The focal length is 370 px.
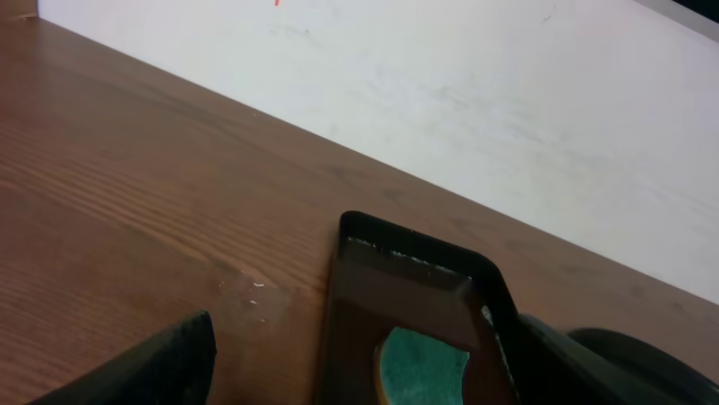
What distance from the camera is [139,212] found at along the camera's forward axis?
0.32 meters

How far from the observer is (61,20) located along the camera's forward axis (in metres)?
0.55

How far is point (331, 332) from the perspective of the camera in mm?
290

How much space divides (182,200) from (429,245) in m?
0.26

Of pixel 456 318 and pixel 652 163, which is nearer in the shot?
pixel 456 318

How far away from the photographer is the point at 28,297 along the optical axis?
0.750ft

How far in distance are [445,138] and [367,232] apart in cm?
26.4

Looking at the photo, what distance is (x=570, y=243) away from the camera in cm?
64.4

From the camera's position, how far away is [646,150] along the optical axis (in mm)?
562

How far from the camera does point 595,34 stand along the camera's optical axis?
0.49 meters

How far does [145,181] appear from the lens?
0.36 metres

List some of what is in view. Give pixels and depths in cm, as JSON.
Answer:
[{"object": "sponge", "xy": [421, 366], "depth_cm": 26.6}]

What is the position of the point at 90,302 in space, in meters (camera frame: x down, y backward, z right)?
(0.066, -0.242, -0.182)

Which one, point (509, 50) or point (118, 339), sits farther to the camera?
point (509, 50)

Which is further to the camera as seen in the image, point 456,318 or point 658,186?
point 658,186

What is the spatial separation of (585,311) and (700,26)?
407mm

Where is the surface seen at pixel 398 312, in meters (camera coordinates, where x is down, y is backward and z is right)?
(0.101, -0.338, 0.033)

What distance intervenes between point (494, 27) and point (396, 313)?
1.335ft
